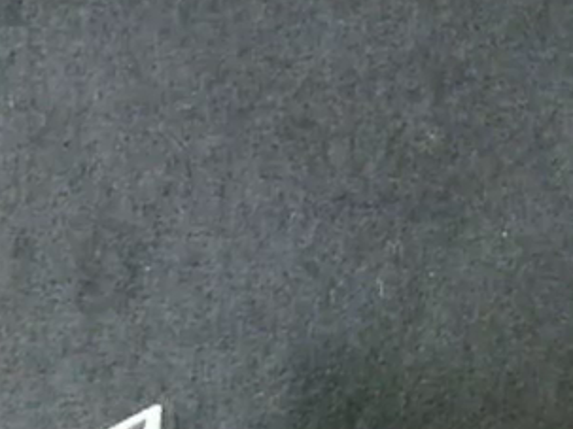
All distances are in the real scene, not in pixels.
Operator: How far is the spot at (377, 331) located from the spot at (328, 40)?
Robot: Around 0.061 m, point to point.
Operator: Need depth of the spot at (138, 303) from the camera.
Robot: The depth is 0.169 m.
Operator: Does the spot at (373, 397) fall at a range of less than 0.2 m from the camera? Answer yes or no.
Robot: Yes
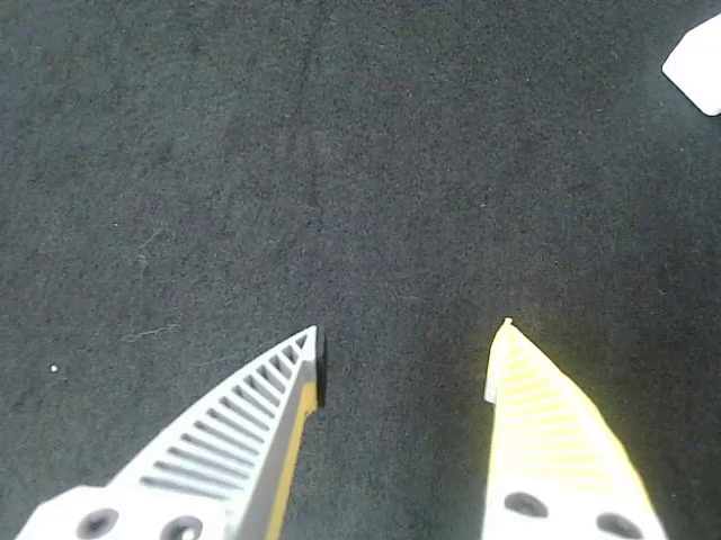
Operator: How far is the spot at (39, 410) located from the spot at (414, 460)?
Robot: Around 0.134 m, point to point.
Operator: Need depth of the spot at (513, 29) from the camera.
Robot: The depth is 0.217 m.
Operator: Does the spot at (414, 460) fall at a range of less than 0.08 m from the camera? Answer yes or no.
Robot: No
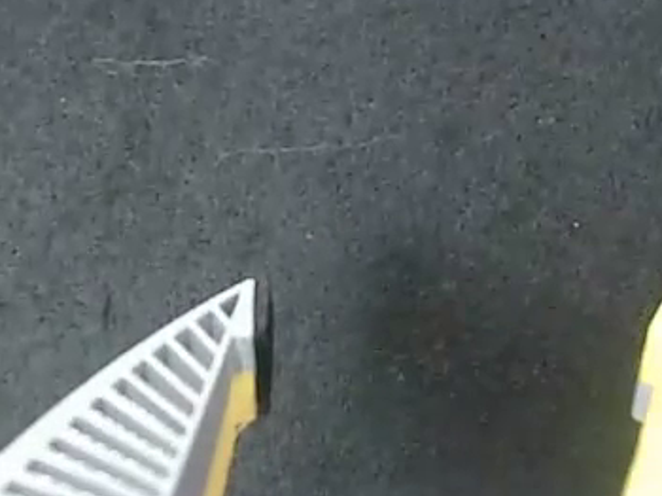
Operator: How far is the spot at (570, 275) located from the spot at (193, 313)?
Robot: Around 0.069 m, point to point.
Operator: Need depth of the spot at (570, 275) from the camera.
Robot: The depth is 0.151 m.
Operator: Does the spot at (432, 375) fall at a range of less than 0.09 m from the camera? Answer yes or no.
Robot: No
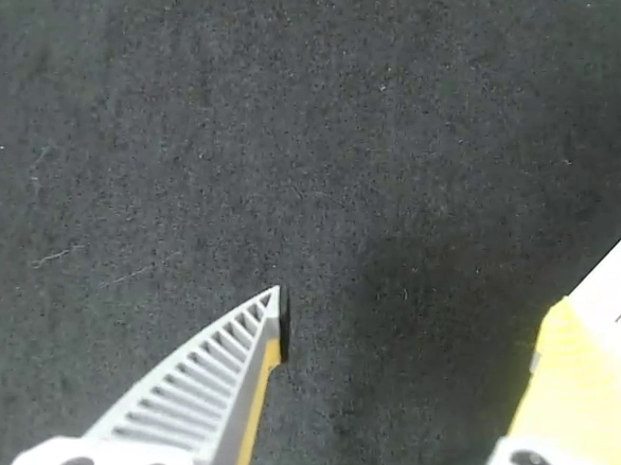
Operator: How far is the spot at (360, 172) located from the spot at (616, 25)?
Robot: Around 0.104 m, point to point.
Operator: Need depth of the spot at (67, 317) from the camera.
Robot: The depth is 0.172 m.
Operator: Does the spot at (360, 172) fall at a range of less than 0.2 m from the camera? Answer yes or no.
Robot: Yes
